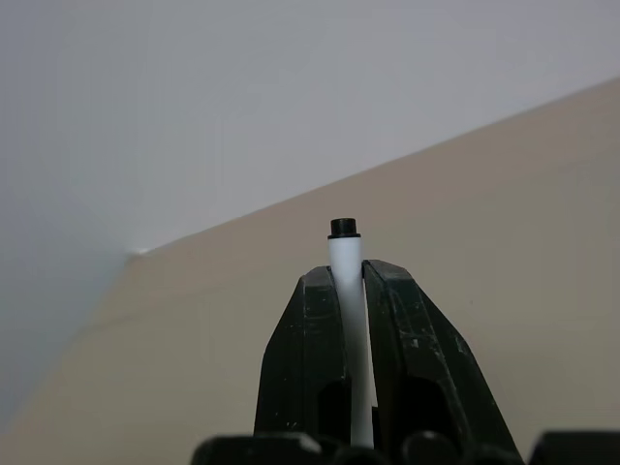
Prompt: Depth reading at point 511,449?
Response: 0.058 m

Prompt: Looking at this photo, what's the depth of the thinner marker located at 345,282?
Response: 0.095 m

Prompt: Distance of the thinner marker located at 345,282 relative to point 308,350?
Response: 0.033 m

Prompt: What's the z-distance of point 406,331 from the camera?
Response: 0.067 m

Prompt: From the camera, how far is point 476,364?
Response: 0.062 m

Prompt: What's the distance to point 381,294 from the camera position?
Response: 0.078 m

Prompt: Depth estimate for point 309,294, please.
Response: 0.076 m

